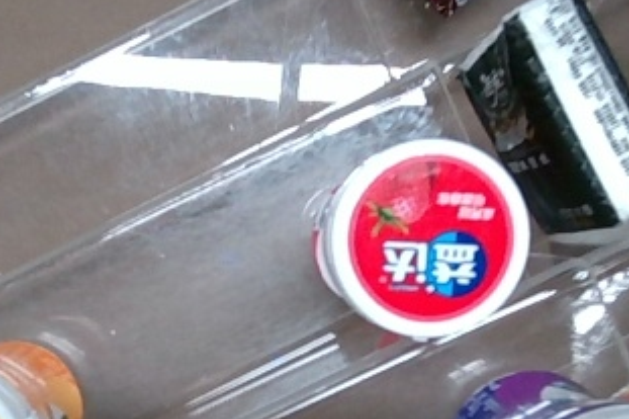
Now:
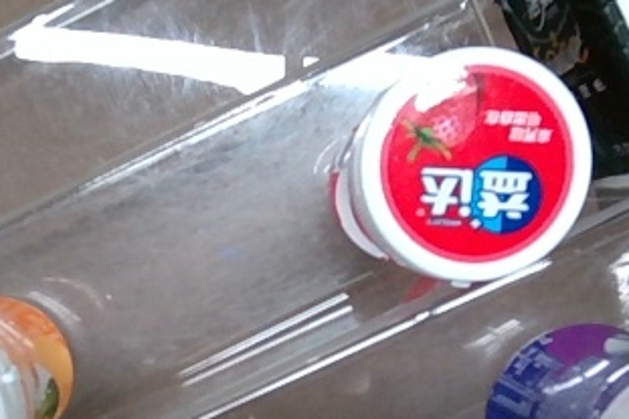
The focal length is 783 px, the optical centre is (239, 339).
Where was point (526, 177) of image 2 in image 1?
[473, 248]
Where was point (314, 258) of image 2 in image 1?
[298, 304]
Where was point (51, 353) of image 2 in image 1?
[63, 391]
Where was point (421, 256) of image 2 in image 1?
[384, 316]
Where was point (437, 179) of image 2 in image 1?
[397, 251]
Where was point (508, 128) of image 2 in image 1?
[457, 208]
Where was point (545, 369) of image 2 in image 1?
[491, 412]
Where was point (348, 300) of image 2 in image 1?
[332, 340]
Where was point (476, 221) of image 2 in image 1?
[430, 287]
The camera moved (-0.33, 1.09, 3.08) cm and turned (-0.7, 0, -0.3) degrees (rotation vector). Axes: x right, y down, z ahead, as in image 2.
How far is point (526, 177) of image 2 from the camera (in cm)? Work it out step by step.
In image 1: (473, 248)
Lens distortion: small
Corrected for the turn = (473, 248) rotated by (0.7, 0, 0.3) degrees = (474, 240)
Parallax in y = 240 - 177 = 63 px
Pixels from centre = 240 - 339 = -99 px
Depth = (focal length * move down - pixels from centre * move ahead) / parallax = (783 * 1.09 - (-99) * 3.08) / 63 = (853.47 - (-304.92)) / 63 = 1158.39 / 63 = 18.4 cm
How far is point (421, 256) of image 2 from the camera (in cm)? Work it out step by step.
In image 1: (384, 316)
Lens distortion: small
Corrected for the turn = (384, 316) rotated by (0.7, 0, 0.3) degrees = (384, 307)
Parallax in y = 307 - 256 = 51 px
Pixels from centre = 307 - 339 = -32 px
Depth = (focal length * move down - pixels from centre * move ahead) / parallax = (783 * 1.09 - (-32) * 3.08) / 51 = (853.47 - (-98.56)) / 51 = 952.03 / 51 = 18.7 cm
